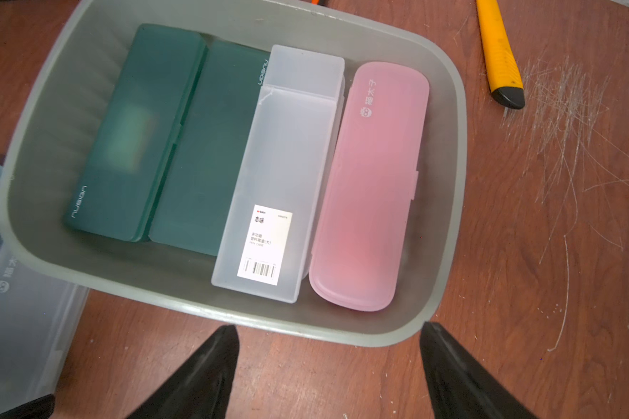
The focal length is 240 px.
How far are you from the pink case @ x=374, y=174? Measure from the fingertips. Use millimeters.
approximately 150 millimeters
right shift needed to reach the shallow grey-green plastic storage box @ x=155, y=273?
no
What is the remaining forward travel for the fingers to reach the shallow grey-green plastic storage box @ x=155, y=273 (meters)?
approximately 0.090 meters
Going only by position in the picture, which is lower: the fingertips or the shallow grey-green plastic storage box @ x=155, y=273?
the fingertips
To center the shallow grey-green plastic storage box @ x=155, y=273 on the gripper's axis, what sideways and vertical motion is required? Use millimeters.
left 148 millimeters, then down 49 millimeters
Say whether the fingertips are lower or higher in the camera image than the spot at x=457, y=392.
higher
